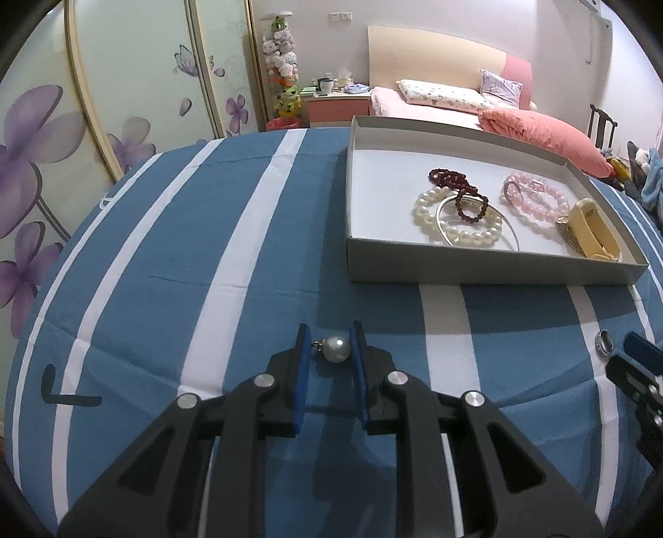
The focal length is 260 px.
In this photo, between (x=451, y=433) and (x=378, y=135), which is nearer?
(x=451, y=433)

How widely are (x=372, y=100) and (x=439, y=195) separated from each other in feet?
5.476

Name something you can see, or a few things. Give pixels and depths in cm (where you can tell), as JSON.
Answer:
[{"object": "grey tray", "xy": [489, 272], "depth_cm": 13.0}, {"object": "blue-and-white striped cloth", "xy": [206, 248], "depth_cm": 17.7}, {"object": "ring", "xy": [603, 342]}, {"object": "nightstand", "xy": [340, 103], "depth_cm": 150.2}, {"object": "pearl bracelet", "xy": [456, 230]}, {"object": "white pearl pendant", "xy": [335, 350], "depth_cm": 11.4}]

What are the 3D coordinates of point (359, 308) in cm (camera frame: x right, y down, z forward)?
(1.5, 2.1, 13.9)

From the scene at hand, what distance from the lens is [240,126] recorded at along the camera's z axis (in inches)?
57.57

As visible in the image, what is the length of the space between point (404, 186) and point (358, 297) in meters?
0.123

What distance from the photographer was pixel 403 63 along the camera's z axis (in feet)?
4.600

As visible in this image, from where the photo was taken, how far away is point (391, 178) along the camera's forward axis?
218 mm

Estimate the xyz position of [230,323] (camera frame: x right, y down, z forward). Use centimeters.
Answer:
(-5.8, 3.1, 13.6)

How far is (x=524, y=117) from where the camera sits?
0.782 meters

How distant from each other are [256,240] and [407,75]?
6.784 ft

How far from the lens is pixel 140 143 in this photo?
2.159 ft

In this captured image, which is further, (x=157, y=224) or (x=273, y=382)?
(x=157, y=224)

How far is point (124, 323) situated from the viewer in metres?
0.136

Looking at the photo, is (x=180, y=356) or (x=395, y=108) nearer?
(x=180, y=356)

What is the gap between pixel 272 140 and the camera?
0.978 ft

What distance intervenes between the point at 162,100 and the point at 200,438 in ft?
3.963

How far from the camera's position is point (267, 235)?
18.0 centimetres
